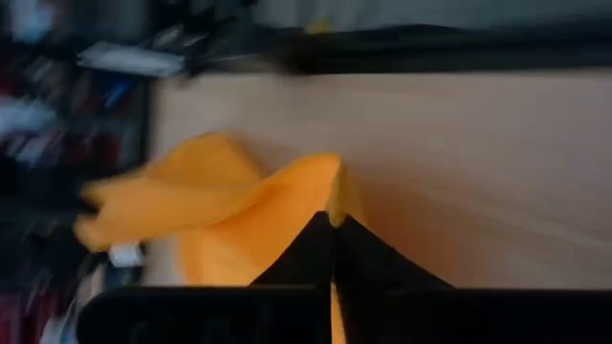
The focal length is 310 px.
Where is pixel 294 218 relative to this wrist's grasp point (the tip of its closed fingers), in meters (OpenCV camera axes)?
(-0.019, 0.006, 0.070)

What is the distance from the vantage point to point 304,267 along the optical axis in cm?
6.6

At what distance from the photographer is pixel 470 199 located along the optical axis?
0.507ft

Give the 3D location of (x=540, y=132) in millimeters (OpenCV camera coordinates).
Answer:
(101, -19, 133)

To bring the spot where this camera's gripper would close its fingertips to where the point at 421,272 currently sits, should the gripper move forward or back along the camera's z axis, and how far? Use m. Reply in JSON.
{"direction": "back", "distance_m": 0.045}

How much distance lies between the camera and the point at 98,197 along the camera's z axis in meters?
0.244

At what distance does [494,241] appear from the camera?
0.145 metres

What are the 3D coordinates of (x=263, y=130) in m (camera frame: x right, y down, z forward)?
(-0.046, -0.045, 0.312)

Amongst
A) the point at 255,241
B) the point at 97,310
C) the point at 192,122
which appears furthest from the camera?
the point at 192,122

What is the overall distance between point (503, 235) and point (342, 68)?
150 millimetres

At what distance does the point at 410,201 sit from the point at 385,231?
0.084ft

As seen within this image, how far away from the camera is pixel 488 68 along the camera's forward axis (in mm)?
150

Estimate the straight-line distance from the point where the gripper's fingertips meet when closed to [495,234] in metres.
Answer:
0.086

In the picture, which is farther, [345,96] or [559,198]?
[345,96]

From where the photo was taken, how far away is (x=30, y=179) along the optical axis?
0.765ft

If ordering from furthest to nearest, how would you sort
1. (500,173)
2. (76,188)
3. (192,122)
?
1. (192,122)
2. (76,188)
3. (500,173)

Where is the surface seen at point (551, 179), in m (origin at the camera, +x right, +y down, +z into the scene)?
(0.103, 0.002, 0.129)

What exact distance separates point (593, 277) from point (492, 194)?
4.7cm

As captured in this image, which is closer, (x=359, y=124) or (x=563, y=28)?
(x=563, y=28)

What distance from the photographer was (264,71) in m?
0.308

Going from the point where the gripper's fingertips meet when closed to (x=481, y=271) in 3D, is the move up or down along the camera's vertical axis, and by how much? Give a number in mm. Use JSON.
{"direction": "down", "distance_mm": 28}

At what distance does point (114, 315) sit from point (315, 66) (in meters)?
0.232

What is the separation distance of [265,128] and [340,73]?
0.108 meters

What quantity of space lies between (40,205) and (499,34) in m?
0.313

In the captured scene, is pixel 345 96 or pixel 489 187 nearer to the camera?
pixel 489 187

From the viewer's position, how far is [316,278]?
0.061m

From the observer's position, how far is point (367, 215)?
0.664ft
